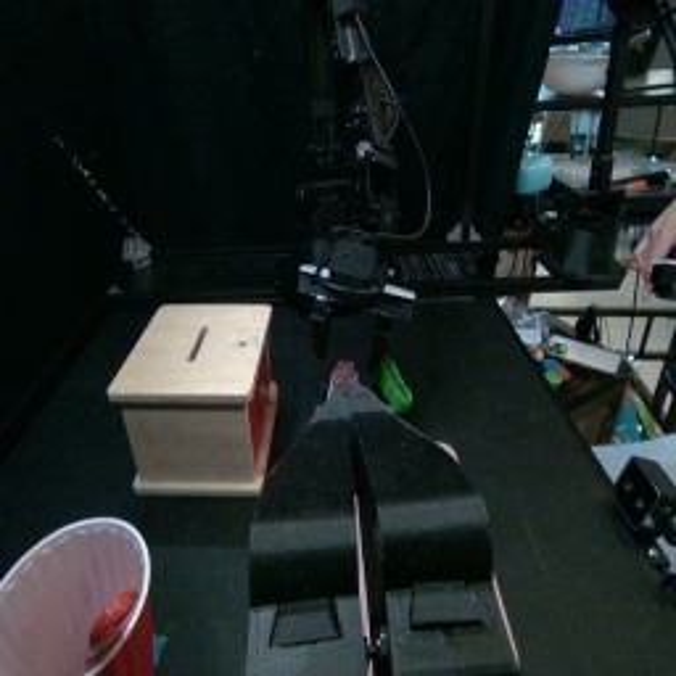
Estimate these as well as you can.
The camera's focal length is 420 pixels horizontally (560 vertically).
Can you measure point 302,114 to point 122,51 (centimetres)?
around 39.9 cm
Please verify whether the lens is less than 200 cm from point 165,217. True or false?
true
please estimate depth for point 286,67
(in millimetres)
around 926 mm
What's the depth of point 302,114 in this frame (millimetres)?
around 961 mm
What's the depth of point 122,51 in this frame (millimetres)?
around 891 mm
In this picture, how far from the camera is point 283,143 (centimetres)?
around 97.8 cm
